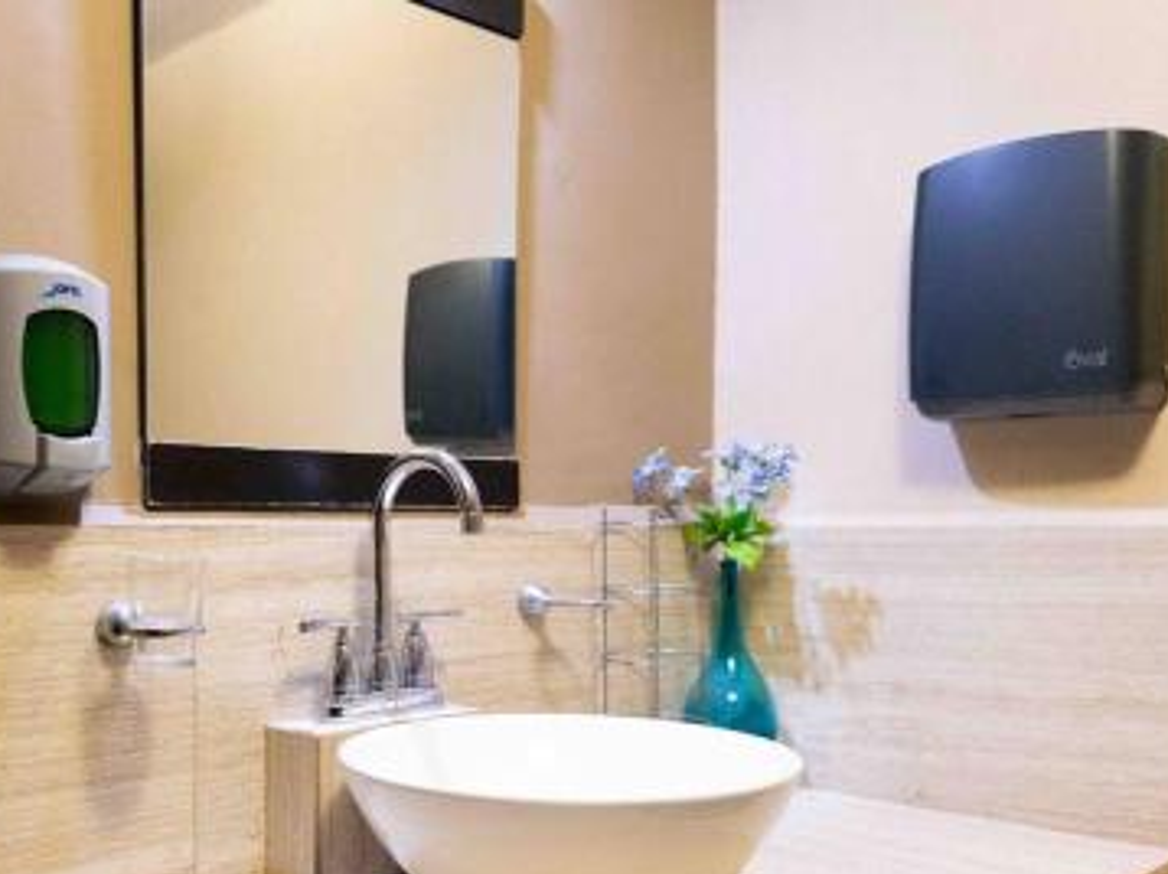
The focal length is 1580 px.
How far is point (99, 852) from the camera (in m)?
1.41
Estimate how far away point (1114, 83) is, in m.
1.68
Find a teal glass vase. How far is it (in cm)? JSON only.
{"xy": [732, 670], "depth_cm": 191.0}
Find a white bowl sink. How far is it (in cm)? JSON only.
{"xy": [569, 816], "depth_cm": 119.1}
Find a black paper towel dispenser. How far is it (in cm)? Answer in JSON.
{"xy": [1045, 278], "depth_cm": 165.8}
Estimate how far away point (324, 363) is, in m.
1.64
